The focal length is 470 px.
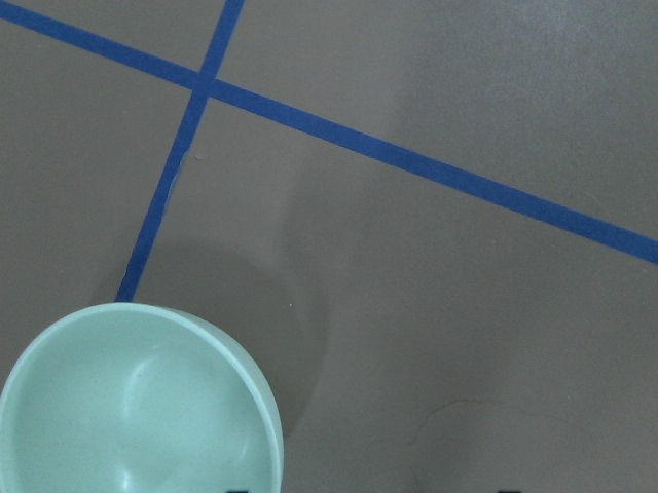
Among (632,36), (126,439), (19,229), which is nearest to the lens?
(632,36)

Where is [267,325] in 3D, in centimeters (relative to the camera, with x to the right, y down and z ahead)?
(-3.2, 4.2, 24.9)

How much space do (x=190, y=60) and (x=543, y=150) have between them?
186 millimetres

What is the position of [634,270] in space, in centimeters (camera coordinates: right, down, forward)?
(14.0, 1.2, 21.7)

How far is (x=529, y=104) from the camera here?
0.224m

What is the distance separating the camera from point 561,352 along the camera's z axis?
0.224m

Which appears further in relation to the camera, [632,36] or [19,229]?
[19,229]

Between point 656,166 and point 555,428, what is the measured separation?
0.130 m

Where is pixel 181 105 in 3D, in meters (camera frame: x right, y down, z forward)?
(-0.079, -0.075, 0.255)

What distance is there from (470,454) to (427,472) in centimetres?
2.3

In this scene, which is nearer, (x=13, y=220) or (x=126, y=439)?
(x=126, y=439)

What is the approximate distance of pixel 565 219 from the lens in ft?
0.729

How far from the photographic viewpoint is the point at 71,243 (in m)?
0.269

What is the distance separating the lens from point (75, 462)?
0.785 feet

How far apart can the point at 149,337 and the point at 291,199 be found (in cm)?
10.0

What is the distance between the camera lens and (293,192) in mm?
245

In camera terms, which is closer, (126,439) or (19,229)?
(126,439)

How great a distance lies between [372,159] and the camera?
23.7 centimetres

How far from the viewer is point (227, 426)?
0.815ft

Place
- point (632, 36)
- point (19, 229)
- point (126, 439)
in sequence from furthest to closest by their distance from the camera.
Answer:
point (19, 229)
point (126, 439)
point (632, 36)

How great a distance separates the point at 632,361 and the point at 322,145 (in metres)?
0.179

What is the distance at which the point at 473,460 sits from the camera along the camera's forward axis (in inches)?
9.15

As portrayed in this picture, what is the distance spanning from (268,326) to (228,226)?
0.187ft
